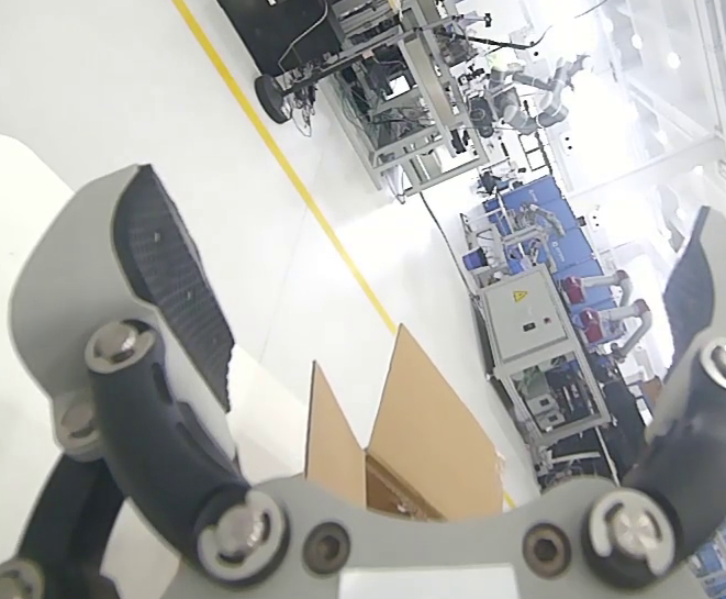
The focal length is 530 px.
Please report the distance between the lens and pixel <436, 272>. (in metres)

About 4.787 m.

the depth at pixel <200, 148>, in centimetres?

About 202.5 cm.

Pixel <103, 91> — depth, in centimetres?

About 162.2 cm.

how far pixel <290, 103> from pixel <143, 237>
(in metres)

About 2.913 m.

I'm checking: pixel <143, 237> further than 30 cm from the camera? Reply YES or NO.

NO.

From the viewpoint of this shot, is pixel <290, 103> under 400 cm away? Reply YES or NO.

YES.

